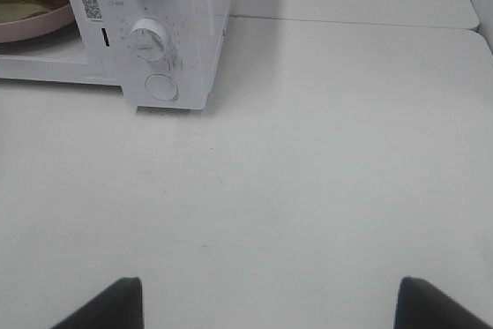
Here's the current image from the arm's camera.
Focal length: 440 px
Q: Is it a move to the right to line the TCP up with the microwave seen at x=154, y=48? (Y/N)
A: N
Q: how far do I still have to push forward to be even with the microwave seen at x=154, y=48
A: roughly 363 millimetres
